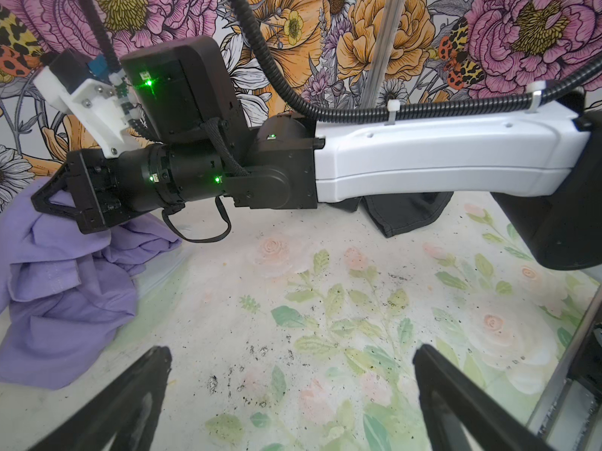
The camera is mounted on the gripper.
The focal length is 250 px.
The left-right offset of the lavender cloth at (54,273) with respect to the end effector is 257 millimeters to the left.
For the fingertips to be even with the lavender cloth at (54,273), the arm must advance 163 millimeters.
